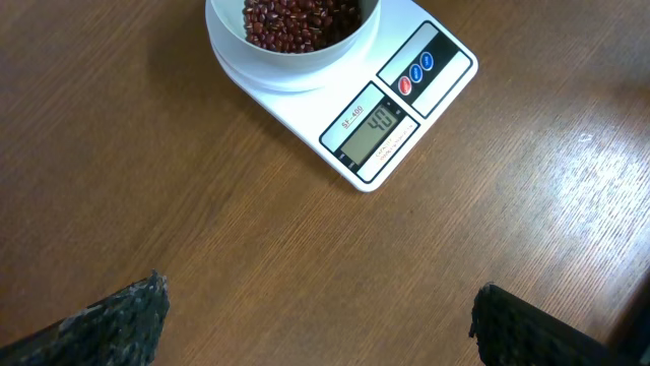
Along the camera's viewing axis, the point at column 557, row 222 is 27.6 centimeters out.
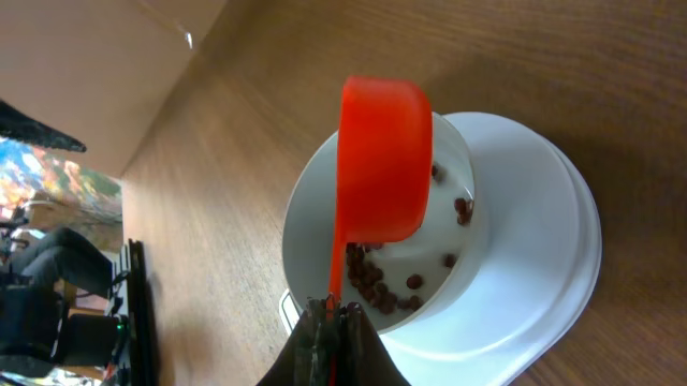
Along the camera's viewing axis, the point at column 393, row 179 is 9.9 centimeters out.
